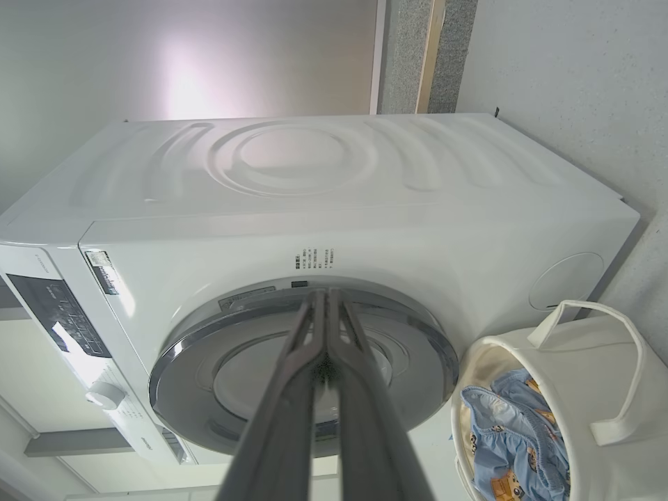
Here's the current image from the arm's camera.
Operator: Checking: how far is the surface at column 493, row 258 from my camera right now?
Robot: The surface at column 493, row 258 lies at roughly 454 mm from the camera.
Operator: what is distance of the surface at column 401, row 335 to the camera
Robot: The photo places the surface at column 401, row 335 at a depth of 478 mm.
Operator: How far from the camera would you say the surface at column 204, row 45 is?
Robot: As far as I can tell, the surface at column 204, row 45 is 1072 mm from the camera.
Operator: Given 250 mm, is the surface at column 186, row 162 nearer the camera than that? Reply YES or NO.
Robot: NO
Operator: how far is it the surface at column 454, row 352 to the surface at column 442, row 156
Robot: The segment joining the surface at column 454, row 352 and the surface at column 442, row 156 has a length of 314 mm.
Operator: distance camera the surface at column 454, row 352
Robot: The surface at column 454, row 352 has a depth from the camera of 501 mm.
